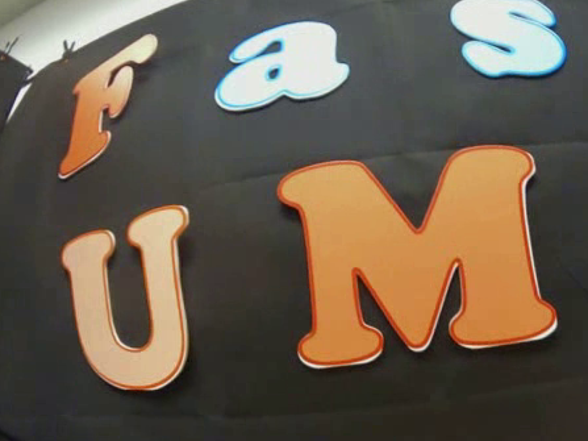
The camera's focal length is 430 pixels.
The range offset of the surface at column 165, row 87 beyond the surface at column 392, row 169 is one hundred eighty-two millimetres.
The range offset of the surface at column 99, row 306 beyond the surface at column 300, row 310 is one hundred two millimetres.
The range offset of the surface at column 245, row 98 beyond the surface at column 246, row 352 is ninety-seven millimetres.
